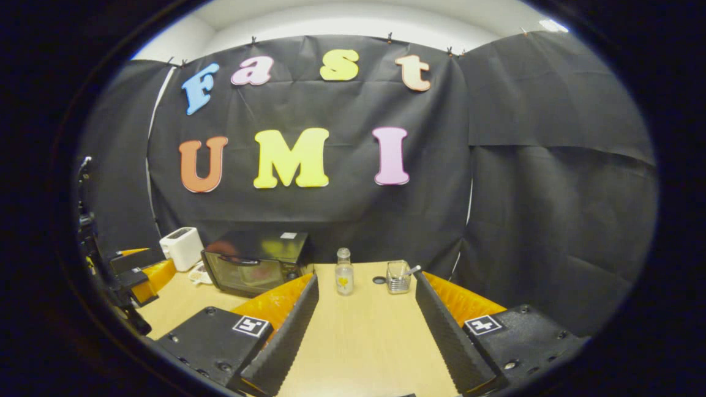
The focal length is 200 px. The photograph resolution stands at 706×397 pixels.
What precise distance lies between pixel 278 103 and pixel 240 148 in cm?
30.6

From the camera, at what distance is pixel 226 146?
76.3cm

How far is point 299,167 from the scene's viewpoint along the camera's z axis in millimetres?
852

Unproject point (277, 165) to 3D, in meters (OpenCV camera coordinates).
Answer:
(-0.347, -0.171, 0.837)

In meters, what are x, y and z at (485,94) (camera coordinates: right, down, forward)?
(0.671, -0.617, 0.698)

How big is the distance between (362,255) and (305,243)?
0.40 m

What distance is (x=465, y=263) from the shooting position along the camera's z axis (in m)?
0.91

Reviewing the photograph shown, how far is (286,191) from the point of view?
33.75 inches

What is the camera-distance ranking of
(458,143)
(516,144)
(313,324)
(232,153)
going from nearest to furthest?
(313,324)
(516,144)
(232,153)
(458,143)

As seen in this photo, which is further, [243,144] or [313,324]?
[243,144]

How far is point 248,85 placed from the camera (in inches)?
29.27

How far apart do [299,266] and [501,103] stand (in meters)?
1.11

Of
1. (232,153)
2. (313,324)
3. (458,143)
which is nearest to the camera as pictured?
(313,324)

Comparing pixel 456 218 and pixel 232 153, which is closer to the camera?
pixel 232 153

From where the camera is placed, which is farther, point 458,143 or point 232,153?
point 458,143

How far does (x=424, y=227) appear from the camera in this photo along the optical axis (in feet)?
3.06

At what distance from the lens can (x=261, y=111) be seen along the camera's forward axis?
2.580ft

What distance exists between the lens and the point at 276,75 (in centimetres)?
77.0

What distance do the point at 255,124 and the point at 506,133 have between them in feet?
3.78

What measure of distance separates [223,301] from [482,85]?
1568 mm

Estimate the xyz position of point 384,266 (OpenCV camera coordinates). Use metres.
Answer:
(0.132, 0.325, 0.774)

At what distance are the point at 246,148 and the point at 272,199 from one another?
30.9 cm

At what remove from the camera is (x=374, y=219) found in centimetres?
90.4
